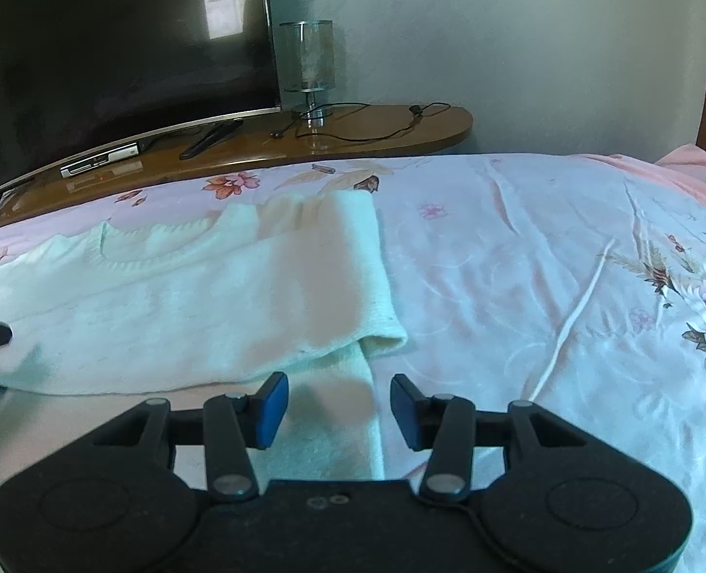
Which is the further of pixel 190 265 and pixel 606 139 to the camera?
pixel 606 139

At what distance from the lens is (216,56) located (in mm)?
656

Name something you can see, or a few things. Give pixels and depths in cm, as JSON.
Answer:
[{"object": "bed", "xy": [520, 268], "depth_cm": 25.3}]

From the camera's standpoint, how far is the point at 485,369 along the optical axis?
0.184m

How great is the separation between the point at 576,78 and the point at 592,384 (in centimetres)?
129.0

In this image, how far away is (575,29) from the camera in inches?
32.29

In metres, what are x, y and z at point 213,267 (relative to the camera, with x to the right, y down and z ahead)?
(-0.104, -0.015, 0.254)

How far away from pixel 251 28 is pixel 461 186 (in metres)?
0.631

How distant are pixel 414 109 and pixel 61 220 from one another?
2.822ft

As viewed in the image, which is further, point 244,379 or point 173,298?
point 173,298

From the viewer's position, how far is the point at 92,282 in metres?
0.249

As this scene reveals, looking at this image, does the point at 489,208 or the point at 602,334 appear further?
the point at 489,208

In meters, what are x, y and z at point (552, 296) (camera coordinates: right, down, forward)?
(0.141, 0.006, 0.228)

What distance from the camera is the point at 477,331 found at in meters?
0.207

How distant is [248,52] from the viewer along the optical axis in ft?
2.170

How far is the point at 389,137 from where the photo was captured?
0.747m

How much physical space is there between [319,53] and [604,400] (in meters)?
0.957

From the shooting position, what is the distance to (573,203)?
0.332 m
